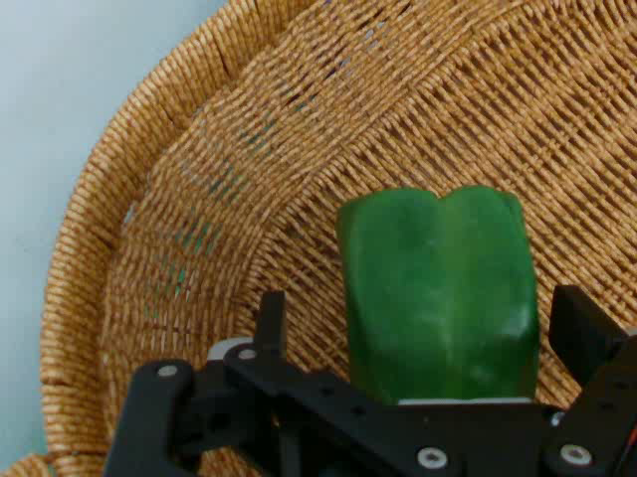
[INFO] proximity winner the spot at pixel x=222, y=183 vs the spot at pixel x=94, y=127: the spot at pixel x=222, y=183
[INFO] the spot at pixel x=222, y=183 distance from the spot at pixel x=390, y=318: 10 centimeters
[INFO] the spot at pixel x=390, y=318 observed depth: 17 centimeters
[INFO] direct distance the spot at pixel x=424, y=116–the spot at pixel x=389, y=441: 19 centimeters
